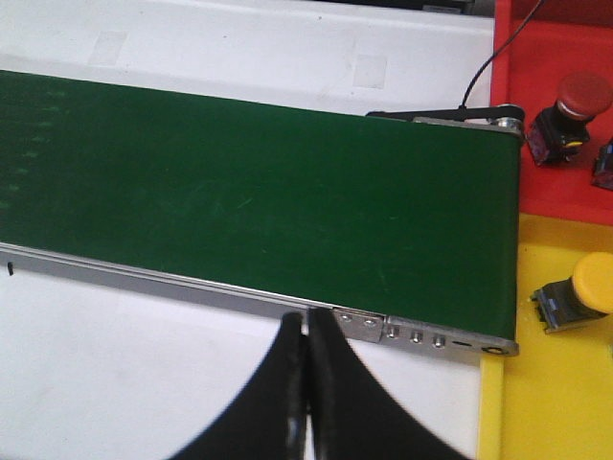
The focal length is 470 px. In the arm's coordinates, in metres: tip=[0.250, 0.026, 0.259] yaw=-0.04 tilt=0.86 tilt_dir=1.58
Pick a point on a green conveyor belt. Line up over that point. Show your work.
Green conveyor belt: at (374, 215)
Spot straight below the gripper: (336, 432)
Offset right in the picture: about 0.033 m
Offset up in the picture: about 0.128 m
Picture right, in the arm's axes = (cos(yaw), sin(yaw)) = (cos(-0.04), sin(-0.04)) = (0.999, -0.040)
Picture up, in the arm's axes = (-sin(yaw), cos(yaw)) = (0.040, 0.999)
Move = offset right * picture right + offset up * picture up = 0.033 * (0.999, -0.040) + 0.128 * (0.040, 0.999) = (0.038, 0.127) m
Target = tip + move = (0.250, 0.026) + (0.038, 0.127) = (0.288, 0.153) m
Length of the move = sqrt(0.038^2 + 0.127^2) = 0.133 m
Lined up before moving (within 0.02 m)? 0.133 >= 0.02, so no
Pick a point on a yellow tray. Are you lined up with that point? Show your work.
Yellow tray: at (546, 397)
Spot straight below the gripper: (336, 432)
Offset right in the picture: about 0.145 m
Offset up in the picture: about 0.020 m
Picture right, in the arm's axes = (cos(yaw), sin(yaw)) = (cos(-0.04), sin(-0.04)) = (0.999, -0.040)
Picture up, in the arm's axes = (-sin(yaw), cos(yaw)) = (0.040, 0.999)
Move = offset right * picture right + offset up * picture up = 0.145 * (0.999, -0.040) + 0.020 * (0.040, 0.999) = (0.146, 0.014) m
Target = tip + move = (0.250, 0.026) + (0.146, 0.014) = (0.396, 0.040) m
Length of the move = sqrt(0.146^2 + 0.014^2) = 0.147 m
Lined up (within 0.02 m)? 0.147 >= 0.02, so no
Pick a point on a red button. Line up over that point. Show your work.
Red button: at (586, 93)
Spot straight below the gripper: (336, 432)
Offset right in the picture: about 0.192 m
Offset up in the picture: about 0.213 m
Picture right, in the arm's axes = (cos(yaw), sin(yaw)) = (cos(-0.04), sin(-0.04)) = (0.999, -0.040)
Picture up, in the arm's axes = (-sin(yaw), cos(yaw)) = (0.040, 0.999)
Move = offset right * picture right + offset up * picture up = 0.192 * (0.999, -0.040) + 0.213 * (0.040, 0.999) = (0.200, 0.205) m
Target = tip + move = (0.250, 0.026) + (0.200, 0.205) = (0.450, 0.231) m
Length of the move = sqrt(0.200^2 + 0.205^2) = 0.286 m
Lined up before moving (within 0.02 m)? 0.286 >= 0.02, so no
